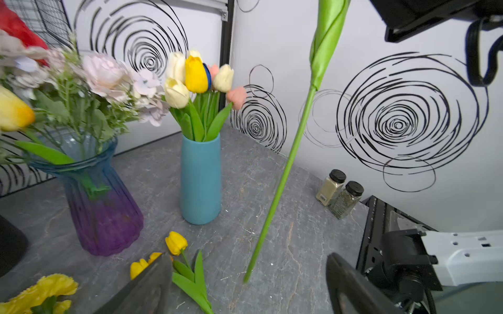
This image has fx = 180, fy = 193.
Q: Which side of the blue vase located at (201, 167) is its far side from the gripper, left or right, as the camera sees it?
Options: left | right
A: left
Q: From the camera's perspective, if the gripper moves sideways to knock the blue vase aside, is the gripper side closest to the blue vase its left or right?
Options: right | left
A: left
